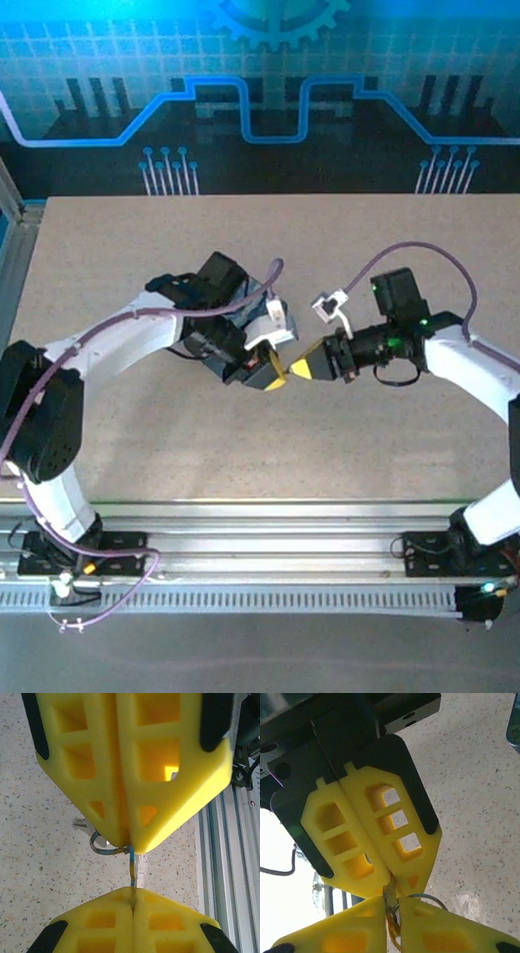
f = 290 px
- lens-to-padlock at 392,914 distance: 3.4 inches
